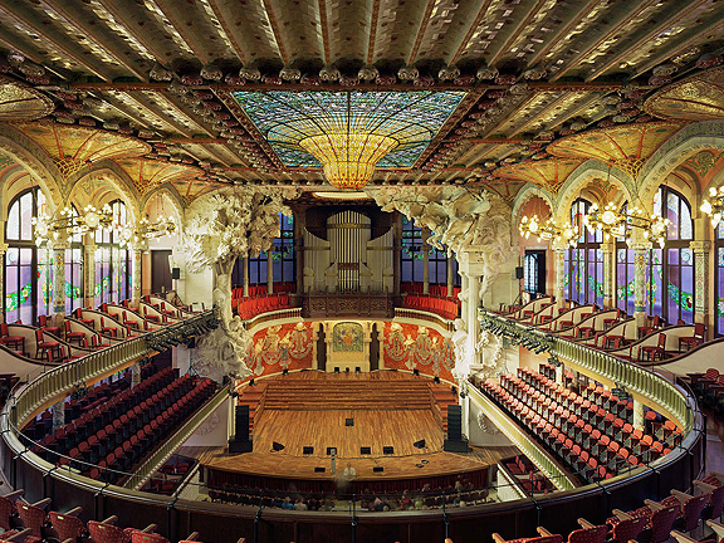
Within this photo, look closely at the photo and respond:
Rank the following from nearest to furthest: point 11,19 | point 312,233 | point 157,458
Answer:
point 11,19
point 157,458
point 312,233

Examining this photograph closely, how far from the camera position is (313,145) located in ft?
32.8

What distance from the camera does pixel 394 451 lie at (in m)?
18.2

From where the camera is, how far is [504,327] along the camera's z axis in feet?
59.2

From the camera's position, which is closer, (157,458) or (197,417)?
(157,458)

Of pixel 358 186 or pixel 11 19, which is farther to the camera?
pixel 358 186

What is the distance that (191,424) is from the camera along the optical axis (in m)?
16.5

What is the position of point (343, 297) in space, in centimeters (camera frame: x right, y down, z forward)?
(-98, 137, 2702)

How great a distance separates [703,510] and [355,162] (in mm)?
7227

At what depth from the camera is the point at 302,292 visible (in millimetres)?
27325

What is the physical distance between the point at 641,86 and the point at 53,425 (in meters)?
14.7

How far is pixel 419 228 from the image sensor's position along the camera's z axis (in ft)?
92.4

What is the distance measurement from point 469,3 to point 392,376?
907 inches

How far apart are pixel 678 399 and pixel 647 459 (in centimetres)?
131

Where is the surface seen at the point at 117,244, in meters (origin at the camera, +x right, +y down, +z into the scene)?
(-11.61, -1.28, 23.88)

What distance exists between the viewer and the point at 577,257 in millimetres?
23526

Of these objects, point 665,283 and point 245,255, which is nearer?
point 665,283

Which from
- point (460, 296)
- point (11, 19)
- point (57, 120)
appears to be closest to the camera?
point (11, 19)

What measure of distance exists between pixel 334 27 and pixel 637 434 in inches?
456

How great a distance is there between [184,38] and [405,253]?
894 inches

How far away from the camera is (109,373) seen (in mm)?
12270

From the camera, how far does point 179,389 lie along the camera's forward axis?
18044mm

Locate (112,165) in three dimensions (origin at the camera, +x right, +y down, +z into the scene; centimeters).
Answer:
(-778, -331, 1566)
